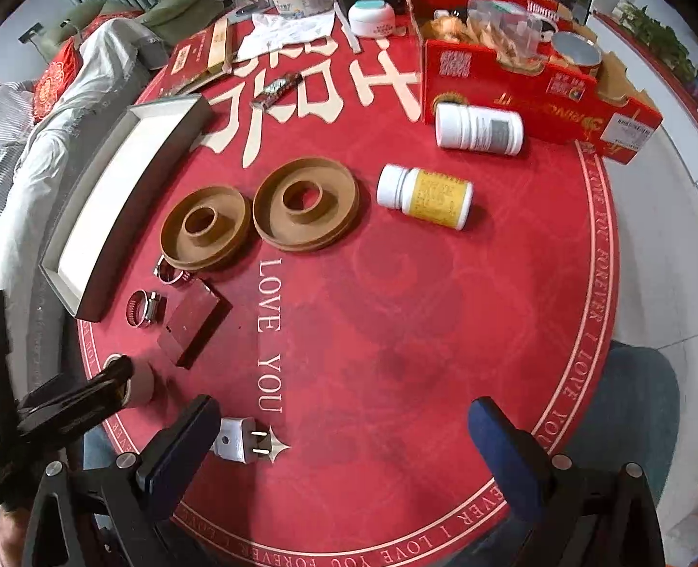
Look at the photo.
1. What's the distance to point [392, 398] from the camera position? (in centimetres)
18.1
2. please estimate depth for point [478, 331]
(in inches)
7.3
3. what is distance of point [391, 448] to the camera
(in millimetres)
171
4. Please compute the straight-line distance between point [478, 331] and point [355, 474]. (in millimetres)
127
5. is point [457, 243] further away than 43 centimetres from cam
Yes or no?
No.
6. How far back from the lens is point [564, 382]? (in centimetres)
16.3
